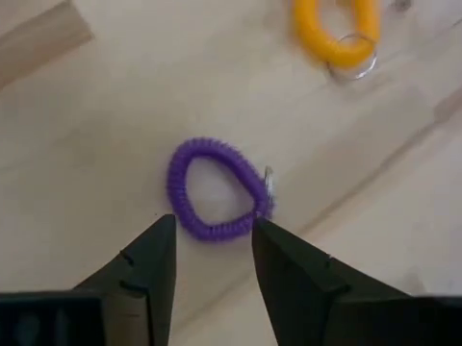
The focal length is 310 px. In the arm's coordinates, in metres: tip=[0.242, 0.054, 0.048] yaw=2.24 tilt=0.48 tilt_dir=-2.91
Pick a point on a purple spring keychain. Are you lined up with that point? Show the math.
Purple spring keychain: at (216, 200)
Going straight down, the gripper lands at: (192, 221)
Error right in the image ≈ 0.013 m
Error up in the image ≈ 0.011 m
Image right, in the arm's axes = (cos(yaw), sin(yaw)) = (cos(2.24), sin(2.24)) = (-0.620, 0.784)
Image up, in the arm's axes = (-sin(yaw), cos(yaw)) = (-0.784, -0.620)
Move = error right · image right + error up · image up = 0.013 · (-0.620, 0.784) + 0.011 · (-0.784, -0.620) = (-0.017, 0.003) m
Goal = tip + move = (0.242, 0.054) + (-0.017, 0.003) = (0.225, 0.057) m
Distance to move = √((-0.017)² + 0.003²) = 0.017 m
Lined up (within 0.02 m)? 0.017 < 0.02, so yes
